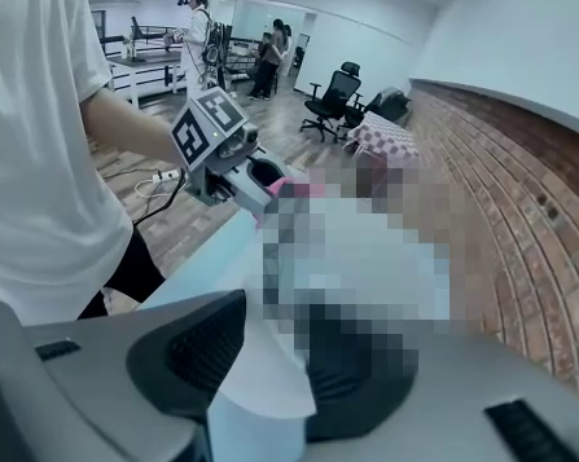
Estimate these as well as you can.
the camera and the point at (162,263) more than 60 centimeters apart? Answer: Yes.
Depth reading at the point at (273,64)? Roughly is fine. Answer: 232 centimeters.
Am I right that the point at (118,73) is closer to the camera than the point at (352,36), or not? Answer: Yes.
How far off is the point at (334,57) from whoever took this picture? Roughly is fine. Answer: 306 centimeters.
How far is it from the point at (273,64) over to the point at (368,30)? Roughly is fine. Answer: 224 centimeters.
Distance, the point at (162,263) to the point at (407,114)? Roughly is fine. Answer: 339 centimeters.
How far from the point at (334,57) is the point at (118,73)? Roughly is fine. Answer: 406 centimeters.
